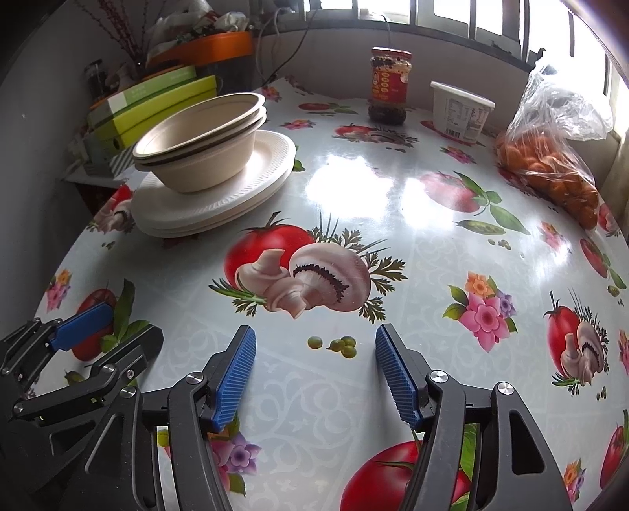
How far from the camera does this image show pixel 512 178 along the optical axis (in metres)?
0.246

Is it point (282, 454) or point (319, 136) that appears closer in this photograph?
point (282, 454)

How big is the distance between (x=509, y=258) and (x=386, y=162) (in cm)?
16.4

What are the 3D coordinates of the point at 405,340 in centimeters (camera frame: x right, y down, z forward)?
(5.1, 4.0, 12.2)

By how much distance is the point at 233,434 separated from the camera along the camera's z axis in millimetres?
94

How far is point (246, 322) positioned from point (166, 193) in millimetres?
168

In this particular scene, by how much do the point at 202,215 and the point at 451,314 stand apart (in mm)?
182

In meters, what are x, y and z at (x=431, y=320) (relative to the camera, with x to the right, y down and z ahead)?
(0.069, 0.032, 0.128)

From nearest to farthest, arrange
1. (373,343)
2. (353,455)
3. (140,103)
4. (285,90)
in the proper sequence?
(353,455) < (373,343) < (140,103) < (285,90)

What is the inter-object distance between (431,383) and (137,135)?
533 millimetres

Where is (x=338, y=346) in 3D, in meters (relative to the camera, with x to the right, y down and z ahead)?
(0.013, 0.042, 0.123)

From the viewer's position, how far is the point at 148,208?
0.182m

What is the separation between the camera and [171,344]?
0.412ft

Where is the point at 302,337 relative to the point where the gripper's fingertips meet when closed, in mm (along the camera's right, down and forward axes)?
(-7, 2, -2)

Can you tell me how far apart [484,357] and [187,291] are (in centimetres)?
19.6

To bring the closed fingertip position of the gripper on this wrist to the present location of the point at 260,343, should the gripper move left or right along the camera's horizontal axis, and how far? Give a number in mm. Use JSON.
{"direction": "left", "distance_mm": 30}

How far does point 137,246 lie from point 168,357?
125 millimetres

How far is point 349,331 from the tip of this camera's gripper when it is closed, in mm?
19

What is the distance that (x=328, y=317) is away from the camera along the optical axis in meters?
0.135

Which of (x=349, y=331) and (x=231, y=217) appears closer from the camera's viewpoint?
(x=349, y=331)

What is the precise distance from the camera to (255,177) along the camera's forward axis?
0.648 feet

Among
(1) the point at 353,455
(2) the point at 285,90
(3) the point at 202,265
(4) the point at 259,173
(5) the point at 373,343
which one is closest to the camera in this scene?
(1) the point at 353,455

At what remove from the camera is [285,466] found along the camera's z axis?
84 mm

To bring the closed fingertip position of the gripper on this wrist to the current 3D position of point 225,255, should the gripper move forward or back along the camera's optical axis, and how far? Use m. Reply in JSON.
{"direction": "forward", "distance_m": 0.038}

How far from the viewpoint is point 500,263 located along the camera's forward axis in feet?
0.496

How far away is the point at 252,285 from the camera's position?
15.0cm

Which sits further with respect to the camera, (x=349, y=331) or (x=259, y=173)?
(x=259, y=173)
